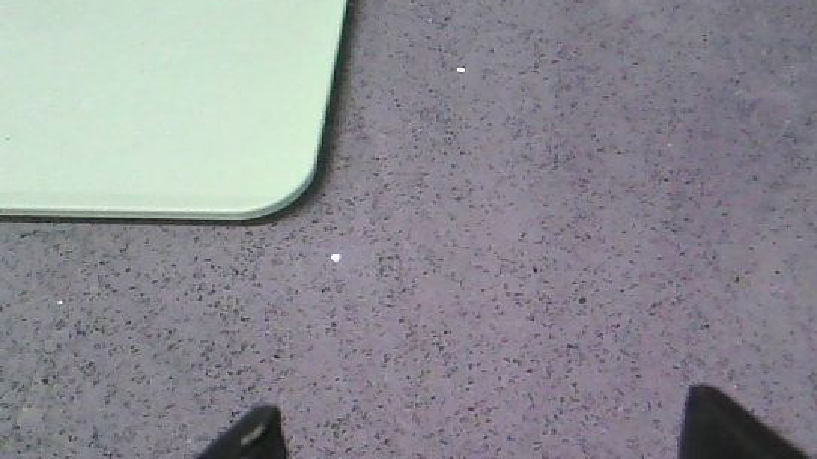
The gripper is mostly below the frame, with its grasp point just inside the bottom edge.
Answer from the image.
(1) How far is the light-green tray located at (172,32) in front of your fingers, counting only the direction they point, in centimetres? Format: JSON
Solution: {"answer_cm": 35.8}
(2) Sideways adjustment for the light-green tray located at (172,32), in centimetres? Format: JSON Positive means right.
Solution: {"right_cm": -18.6}
